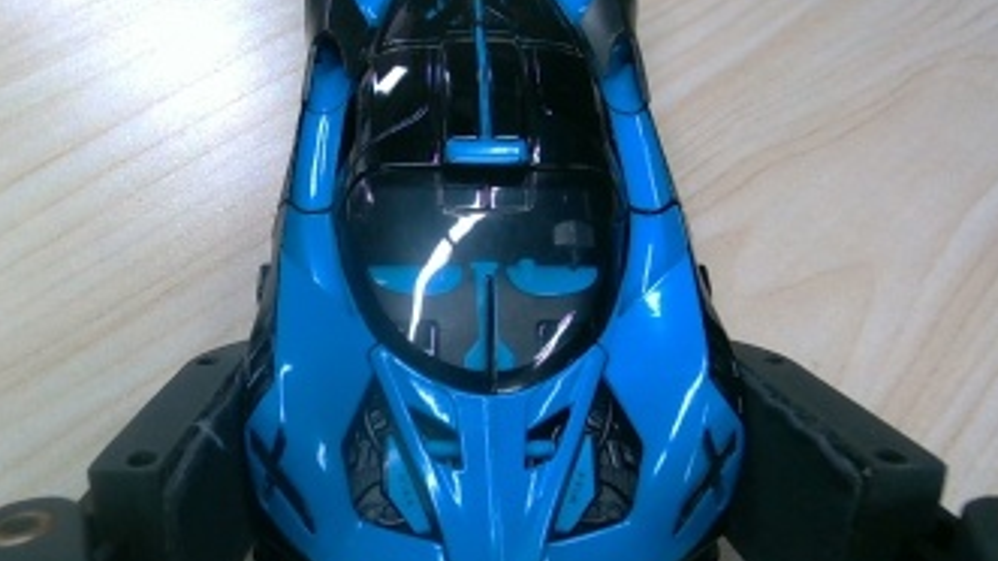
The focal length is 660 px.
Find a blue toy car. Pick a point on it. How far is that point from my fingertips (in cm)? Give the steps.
Where the fingertips would meet: at (475, 384), depth ~ 11.4 cm
Blue toy car: at (492, 432), depth ~ 7.7 cm
Forward = object depth - fingertip depth = 7.7 - 11.4 = -3.7 cm
Right of the fingertips ~ -0.1 cm
Down from the fingertips ~ 0.3 cm
Distance = sqrt(forward**2 + right**2 + down**2) = sqrt((-3.7)**2 + (-0.1)**2 + 0.3**2) = 3.7 cm
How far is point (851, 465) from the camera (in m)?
0.064
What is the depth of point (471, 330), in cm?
8.2
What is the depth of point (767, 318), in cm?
12.3
